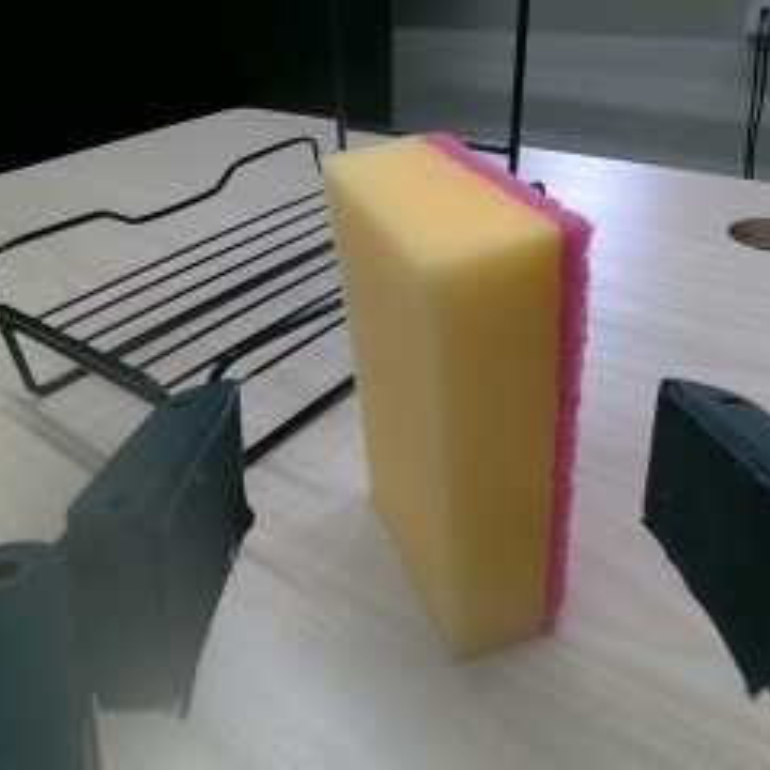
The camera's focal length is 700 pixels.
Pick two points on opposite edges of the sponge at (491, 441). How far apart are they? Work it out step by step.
True size ≈ 12.2 cm
Edge pixels: (447, 137), (521, 638)
Apparent size = √((521 - 447)² + (638 - 137)²) = 506 px
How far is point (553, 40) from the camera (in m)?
1.401
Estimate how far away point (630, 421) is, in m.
0.247
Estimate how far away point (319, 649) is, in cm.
17.9
